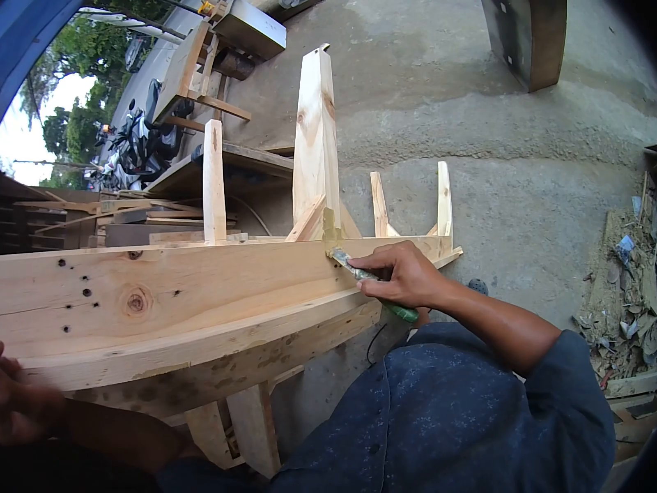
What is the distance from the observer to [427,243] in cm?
76.7

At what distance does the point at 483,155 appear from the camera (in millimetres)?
1070

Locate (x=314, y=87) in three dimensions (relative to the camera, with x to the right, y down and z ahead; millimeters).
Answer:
(-18, -270, 375)

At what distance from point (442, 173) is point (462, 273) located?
1.655 feet

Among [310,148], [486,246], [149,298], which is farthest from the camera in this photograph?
[486,246]

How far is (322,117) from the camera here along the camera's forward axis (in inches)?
14.59

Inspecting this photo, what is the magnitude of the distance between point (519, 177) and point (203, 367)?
150.2 cm

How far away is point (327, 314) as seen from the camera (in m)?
0.33

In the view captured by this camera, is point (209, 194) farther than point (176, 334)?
Yes

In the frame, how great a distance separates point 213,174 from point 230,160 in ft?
1.81

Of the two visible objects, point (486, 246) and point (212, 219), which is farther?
point (486, 246)

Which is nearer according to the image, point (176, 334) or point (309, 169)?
point (176, 334)

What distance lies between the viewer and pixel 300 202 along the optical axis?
0.41 meters

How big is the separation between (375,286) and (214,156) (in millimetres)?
543

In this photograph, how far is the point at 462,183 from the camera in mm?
1142

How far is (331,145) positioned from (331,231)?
137 mm

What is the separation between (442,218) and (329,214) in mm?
939

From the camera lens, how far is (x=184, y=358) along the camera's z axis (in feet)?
0.58

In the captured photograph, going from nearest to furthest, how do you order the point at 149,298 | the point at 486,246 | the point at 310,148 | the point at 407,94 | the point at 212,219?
the point at 149,298, the point at 310,148, the point at 212,219, the point at 486,246, the point at 407,94

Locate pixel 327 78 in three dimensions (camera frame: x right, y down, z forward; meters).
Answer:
(0.005, -0.297, 0.384)

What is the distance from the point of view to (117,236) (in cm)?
141.5

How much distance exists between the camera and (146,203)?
1.63 meters

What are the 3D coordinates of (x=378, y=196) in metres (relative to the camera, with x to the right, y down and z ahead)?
(0.270, -0.270, 1.354)
